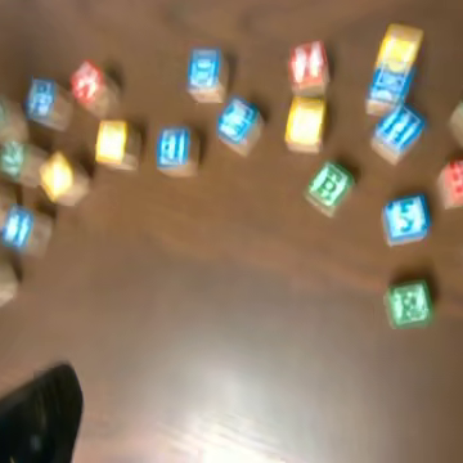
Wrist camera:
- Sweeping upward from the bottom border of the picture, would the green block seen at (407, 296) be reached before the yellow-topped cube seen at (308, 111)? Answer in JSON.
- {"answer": "yes"}
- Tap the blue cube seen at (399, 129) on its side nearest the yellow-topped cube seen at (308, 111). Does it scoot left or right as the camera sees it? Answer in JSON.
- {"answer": "right"}
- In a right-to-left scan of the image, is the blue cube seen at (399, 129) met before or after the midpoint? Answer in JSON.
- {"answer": "before"}
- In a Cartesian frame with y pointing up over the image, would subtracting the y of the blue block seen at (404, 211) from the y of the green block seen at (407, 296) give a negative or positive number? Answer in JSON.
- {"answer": "negative"}
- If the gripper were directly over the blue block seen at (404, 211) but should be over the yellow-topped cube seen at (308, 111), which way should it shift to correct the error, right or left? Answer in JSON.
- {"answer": "left"}
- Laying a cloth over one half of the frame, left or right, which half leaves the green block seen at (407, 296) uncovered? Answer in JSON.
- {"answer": "left"}
